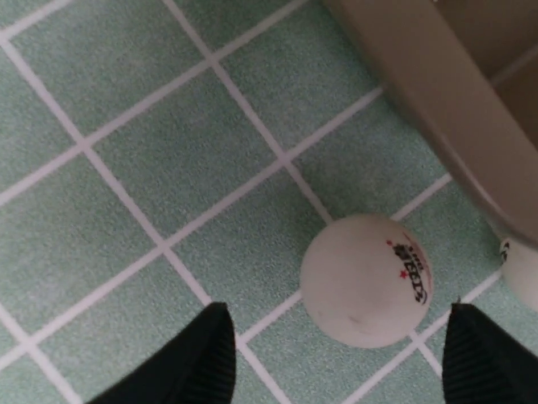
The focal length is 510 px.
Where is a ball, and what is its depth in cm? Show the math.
Position in the image: (365, 279)
Opposite edges: (342, 218), (388, 345)
Apparent size = sqrt((388 - 342)**2 + (345 - 218)**2) = 135 px
Physical size ~ 3.9 cm
Distance from the camera = focal length * physical size / apparent size = 510 * 3.9 / 135 = 14.7 cm
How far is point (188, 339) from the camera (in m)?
0.096
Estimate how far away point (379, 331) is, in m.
0.145
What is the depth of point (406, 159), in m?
0.181
